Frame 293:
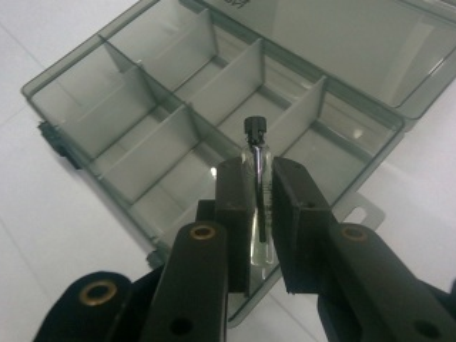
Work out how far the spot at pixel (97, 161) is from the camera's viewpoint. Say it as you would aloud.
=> two hundred sixteen millimetres
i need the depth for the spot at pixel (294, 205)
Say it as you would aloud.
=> seventy-five millimetres
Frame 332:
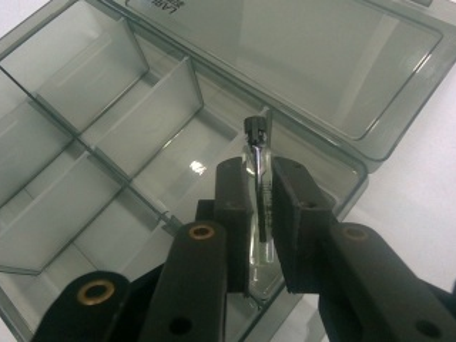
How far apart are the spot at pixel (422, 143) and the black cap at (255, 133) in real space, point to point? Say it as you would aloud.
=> one hundred seventeen millimetres
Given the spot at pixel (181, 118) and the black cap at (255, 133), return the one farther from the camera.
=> the spot at pixel (181, 118)
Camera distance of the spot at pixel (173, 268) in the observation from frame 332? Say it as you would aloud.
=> sixty millimetres
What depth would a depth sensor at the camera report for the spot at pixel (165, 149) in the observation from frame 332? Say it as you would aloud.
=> one hundred seventy-six millimetres
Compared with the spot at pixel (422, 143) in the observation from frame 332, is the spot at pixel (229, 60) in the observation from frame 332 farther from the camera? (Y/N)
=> Y
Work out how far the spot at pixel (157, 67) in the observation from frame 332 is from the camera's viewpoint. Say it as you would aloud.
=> two hundred millimetres
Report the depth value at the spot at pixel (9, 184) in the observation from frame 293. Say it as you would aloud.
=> two hundred twenty-one millimetres
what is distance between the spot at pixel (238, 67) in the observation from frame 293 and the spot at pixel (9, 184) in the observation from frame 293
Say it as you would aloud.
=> one hundred eighty-two millimetres
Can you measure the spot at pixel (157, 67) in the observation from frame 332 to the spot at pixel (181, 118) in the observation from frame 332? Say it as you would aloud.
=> forty-nine millimetres
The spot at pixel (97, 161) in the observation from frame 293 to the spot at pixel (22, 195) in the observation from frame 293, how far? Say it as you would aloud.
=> fifty-eight millimetres
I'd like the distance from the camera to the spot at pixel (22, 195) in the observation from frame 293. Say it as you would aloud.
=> two hundred fifteen millimetres
